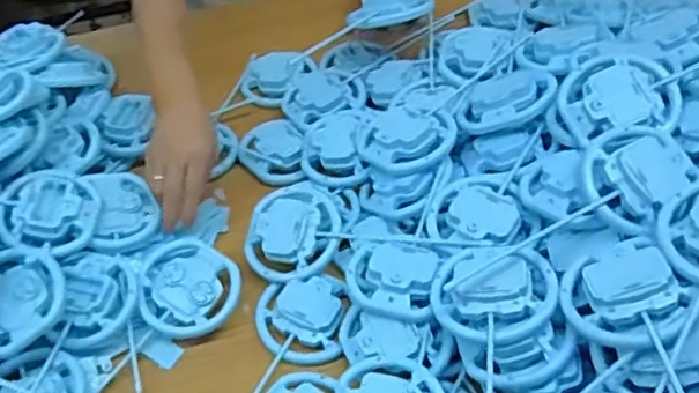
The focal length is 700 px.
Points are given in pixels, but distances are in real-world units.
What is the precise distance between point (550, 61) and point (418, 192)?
0.214 metres

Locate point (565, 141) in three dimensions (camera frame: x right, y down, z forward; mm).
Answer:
(209, -52, 707)

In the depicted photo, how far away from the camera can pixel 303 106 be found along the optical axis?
2.903 ft

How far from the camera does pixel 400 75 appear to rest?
2.940ft

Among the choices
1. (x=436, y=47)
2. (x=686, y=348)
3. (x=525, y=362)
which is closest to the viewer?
(x=686, y=348)

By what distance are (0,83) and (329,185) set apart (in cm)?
37.3

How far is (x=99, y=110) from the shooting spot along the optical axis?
85.9 centimetres

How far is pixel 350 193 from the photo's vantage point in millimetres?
792

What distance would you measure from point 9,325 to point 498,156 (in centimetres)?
51.1

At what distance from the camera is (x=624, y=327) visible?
56.1 centimetres

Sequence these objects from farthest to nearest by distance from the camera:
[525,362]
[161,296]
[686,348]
[161,296], [525,362], [686,348]

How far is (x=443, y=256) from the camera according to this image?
669 millimetres

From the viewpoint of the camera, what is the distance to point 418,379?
59.2cm

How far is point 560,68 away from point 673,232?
0.267 meters

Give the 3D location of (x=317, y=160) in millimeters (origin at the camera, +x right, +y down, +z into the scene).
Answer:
(-40, -42, 821)

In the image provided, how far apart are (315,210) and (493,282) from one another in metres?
0.213

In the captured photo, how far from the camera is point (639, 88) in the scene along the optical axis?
67.9cm

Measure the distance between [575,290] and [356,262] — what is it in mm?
202

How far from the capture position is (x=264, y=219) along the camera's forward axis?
0.730 metres

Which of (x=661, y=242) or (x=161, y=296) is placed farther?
(x=161, y=296)

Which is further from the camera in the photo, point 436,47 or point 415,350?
point 436,47

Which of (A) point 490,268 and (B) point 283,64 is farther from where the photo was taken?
(B) point 283,64

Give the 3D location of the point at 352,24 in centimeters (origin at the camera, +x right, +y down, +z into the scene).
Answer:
(0.1, -21.0, 87.4)
